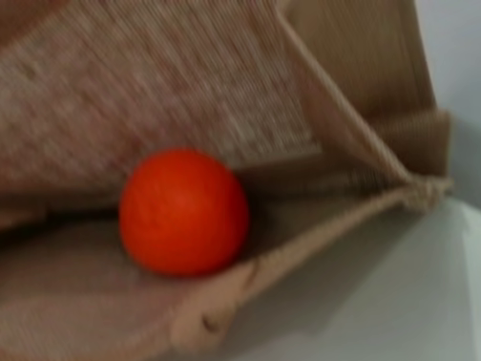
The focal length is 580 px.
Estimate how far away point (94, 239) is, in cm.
38.7
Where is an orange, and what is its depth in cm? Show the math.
Pixel: (184, 212)
Edge pixels: (184, 149), (184, 275)
Span in the image = 275 - 149 = 126 px
Physical span ≈ 7.4 cm
Distance from the camera = focal length · physical span / span in the image = 580 · 7.4 / 126 = 34.1 cm
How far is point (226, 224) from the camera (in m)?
0.333
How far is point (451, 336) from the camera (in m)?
0.296
